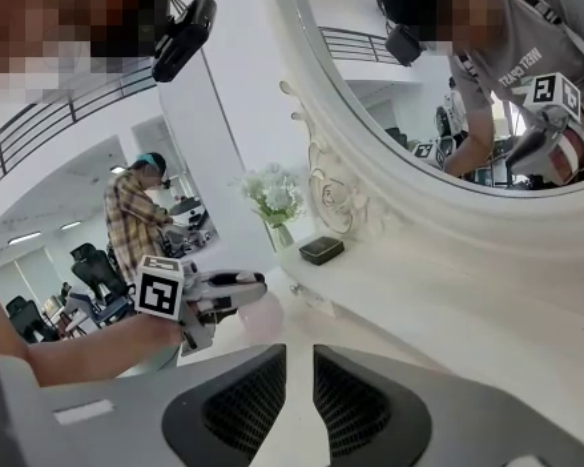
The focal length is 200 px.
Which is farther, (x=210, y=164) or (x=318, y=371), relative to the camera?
(x=210, y=164)

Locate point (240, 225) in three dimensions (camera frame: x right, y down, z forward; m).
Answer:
(-0.276, -0.043, 1.055)

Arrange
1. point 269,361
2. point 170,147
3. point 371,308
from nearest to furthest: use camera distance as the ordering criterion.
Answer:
1. point 269,361
2. point 371,308
3. point 170,147

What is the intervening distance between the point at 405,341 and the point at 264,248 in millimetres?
1009

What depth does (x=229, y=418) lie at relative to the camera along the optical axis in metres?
0.058

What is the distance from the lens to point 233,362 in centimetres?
8.1

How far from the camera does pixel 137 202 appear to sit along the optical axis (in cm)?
104.9

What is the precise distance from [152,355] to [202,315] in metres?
0.120

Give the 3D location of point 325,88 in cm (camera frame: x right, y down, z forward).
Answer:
(4.7, -21.3, 25.7)

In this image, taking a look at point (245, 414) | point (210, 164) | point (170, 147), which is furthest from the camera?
point (170, 147)

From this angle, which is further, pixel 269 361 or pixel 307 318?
pixel 307 318

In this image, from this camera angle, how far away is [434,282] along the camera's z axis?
20.1cm

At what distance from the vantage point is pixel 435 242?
0.234 m

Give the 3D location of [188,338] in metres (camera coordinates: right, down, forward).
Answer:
(-0.167, 0.166, 0.280)

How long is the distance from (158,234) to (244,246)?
0.567 metres

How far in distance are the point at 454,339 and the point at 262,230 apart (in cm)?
103.0

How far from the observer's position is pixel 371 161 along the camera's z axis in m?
0.257

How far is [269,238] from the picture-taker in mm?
1136

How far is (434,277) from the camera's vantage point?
0.208 metres

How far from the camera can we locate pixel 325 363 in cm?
8.8

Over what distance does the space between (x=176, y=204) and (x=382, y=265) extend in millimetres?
2536

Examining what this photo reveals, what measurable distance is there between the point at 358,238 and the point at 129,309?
3006mm

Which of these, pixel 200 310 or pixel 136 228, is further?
pixel 136 228
